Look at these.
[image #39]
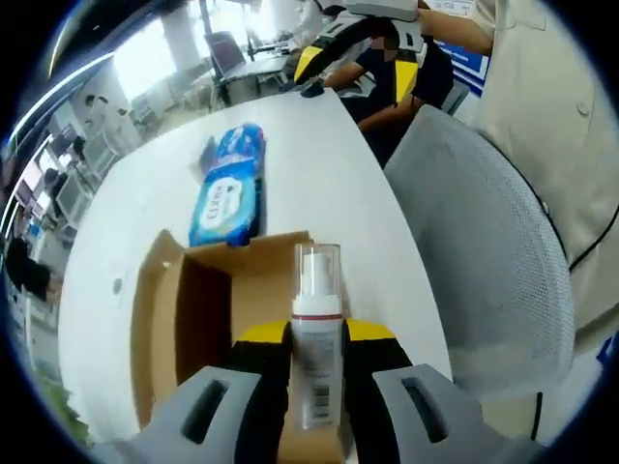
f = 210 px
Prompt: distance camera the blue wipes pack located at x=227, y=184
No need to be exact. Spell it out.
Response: thirty-three centimetres

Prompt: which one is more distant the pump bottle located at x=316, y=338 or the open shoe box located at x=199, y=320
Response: the open shoe box

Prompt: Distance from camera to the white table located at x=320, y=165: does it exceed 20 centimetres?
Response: yes

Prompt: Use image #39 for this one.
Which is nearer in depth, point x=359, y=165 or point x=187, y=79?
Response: point x=359, y=165

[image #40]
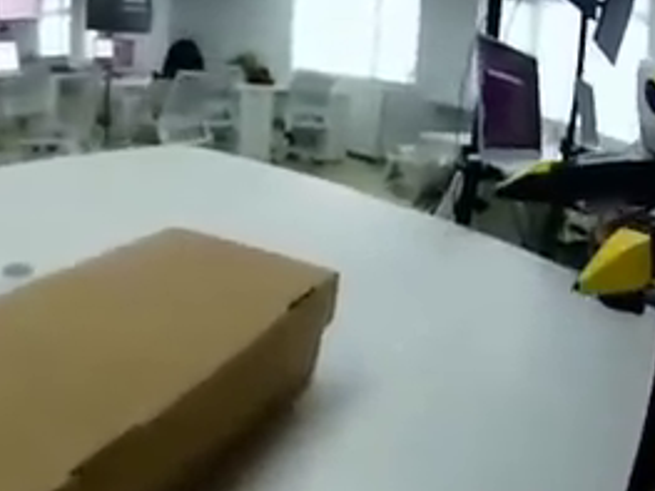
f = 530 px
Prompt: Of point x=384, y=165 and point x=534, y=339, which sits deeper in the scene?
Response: point x=384, y=165

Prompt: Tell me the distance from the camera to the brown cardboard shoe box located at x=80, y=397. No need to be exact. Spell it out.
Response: twenty-one centimetres

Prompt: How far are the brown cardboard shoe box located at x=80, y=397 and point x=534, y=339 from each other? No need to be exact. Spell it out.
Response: forty-nine centimetres

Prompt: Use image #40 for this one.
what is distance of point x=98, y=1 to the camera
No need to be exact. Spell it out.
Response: three hundred twenty-seven centimetres

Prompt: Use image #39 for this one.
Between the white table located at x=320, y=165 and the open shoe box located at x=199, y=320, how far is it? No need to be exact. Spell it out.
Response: thirty-four centimetres

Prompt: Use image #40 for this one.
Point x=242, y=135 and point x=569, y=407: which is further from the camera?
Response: point x=242, y=135

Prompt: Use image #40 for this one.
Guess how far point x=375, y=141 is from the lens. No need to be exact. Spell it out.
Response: five hundred twenty-eight centimetres

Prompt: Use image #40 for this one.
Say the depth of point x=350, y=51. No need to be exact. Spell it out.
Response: five hundred forty centimetres

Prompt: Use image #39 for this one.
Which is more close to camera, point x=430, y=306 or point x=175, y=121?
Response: point x=430, y=306

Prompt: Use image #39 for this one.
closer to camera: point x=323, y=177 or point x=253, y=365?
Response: point x=253, y=365

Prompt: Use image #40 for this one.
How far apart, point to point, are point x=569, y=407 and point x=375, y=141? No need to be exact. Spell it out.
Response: four hundred ninety-nine centimetres

